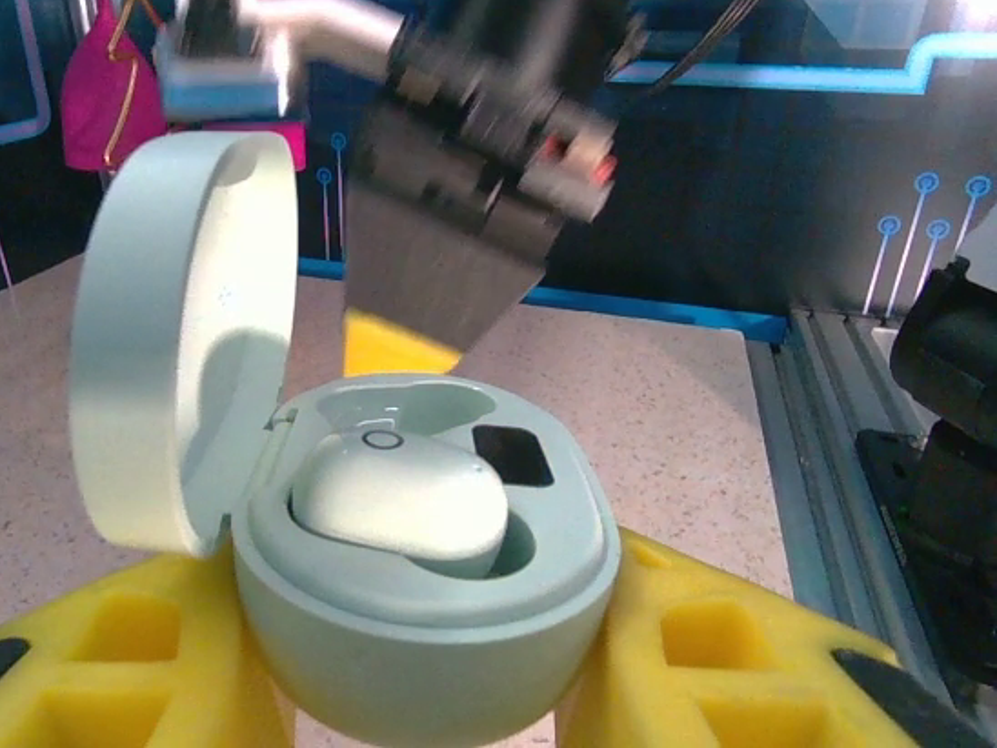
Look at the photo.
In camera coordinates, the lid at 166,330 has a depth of 0.051 m.
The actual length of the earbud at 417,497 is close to 0.020 m.
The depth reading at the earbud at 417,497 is 0.064 m.
